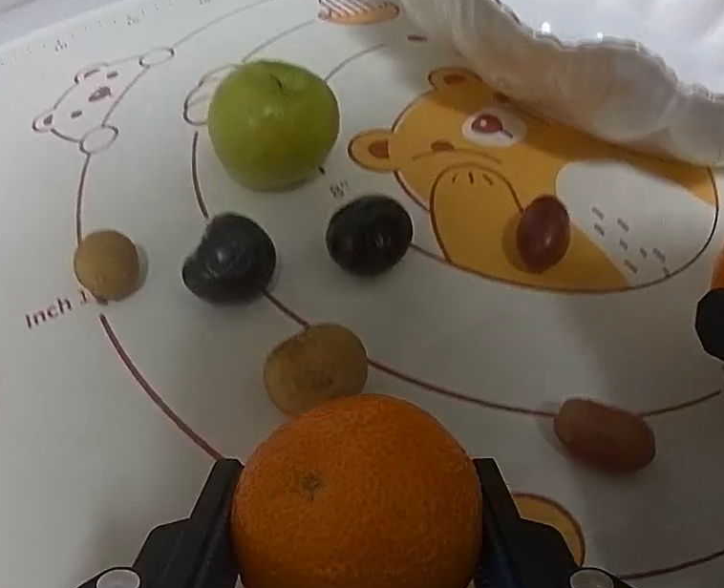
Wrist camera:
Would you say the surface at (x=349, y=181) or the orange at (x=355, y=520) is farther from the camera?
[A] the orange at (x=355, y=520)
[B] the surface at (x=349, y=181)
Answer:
B
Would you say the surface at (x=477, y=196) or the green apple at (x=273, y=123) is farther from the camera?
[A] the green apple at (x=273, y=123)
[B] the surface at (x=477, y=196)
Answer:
B
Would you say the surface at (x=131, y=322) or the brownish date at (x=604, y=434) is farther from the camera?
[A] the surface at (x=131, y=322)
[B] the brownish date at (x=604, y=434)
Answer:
A
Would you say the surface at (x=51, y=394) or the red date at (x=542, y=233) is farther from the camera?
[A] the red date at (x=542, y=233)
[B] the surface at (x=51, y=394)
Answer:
A
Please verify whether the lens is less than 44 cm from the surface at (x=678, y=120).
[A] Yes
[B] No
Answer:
A
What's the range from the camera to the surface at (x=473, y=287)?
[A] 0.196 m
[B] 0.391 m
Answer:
A
